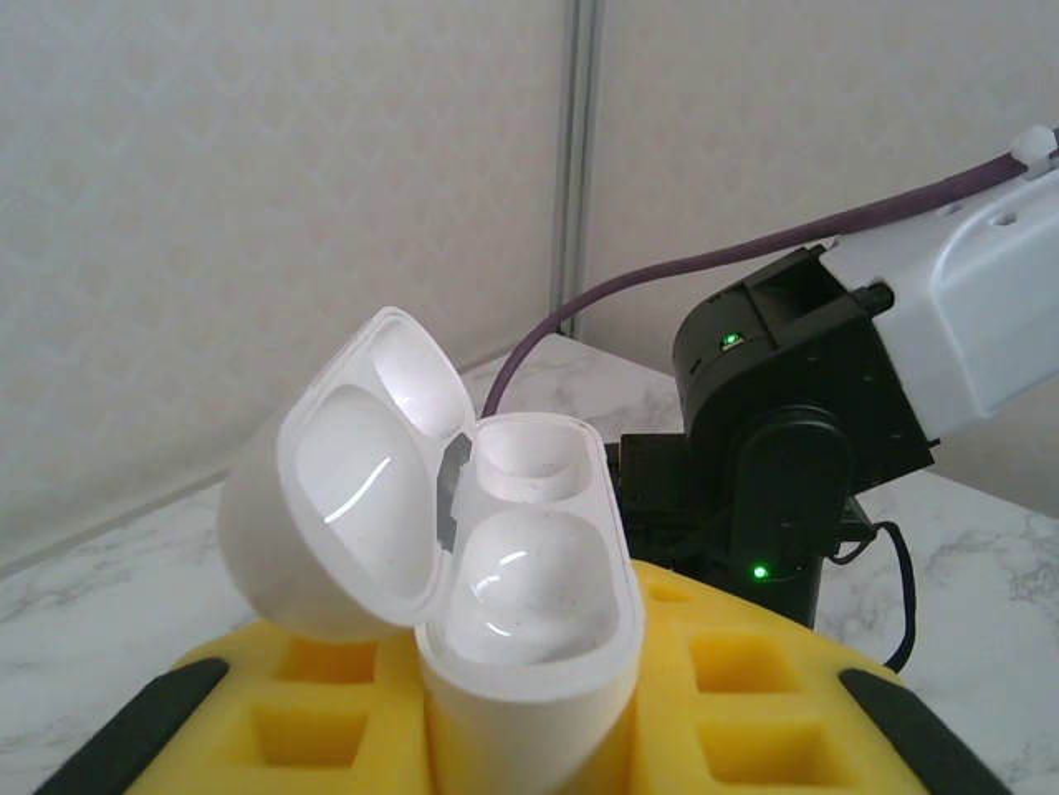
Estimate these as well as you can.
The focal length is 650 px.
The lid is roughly 23 millimeters across.
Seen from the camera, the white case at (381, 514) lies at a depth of 67 millimeters.
